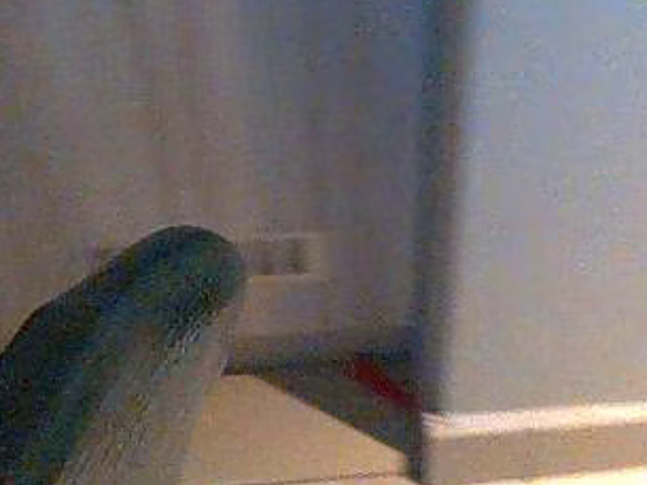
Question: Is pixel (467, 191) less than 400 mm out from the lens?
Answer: no

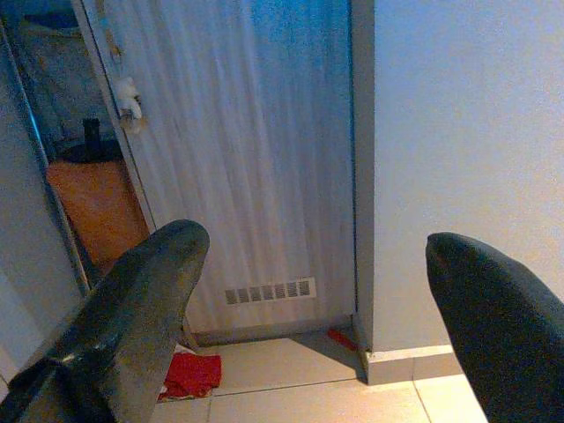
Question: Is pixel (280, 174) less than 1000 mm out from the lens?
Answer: yes

